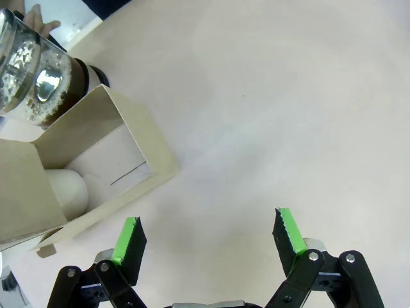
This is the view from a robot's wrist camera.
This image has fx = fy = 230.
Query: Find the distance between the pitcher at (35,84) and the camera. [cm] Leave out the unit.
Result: 15
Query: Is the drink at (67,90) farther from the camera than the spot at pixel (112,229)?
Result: nope
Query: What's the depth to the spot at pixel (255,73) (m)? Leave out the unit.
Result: 0.24
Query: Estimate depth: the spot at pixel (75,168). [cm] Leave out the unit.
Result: 27
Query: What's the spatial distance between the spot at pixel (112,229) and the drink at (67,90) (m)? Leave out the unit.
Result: 0.17
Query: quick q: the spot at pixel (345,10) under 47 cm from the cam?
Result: yep
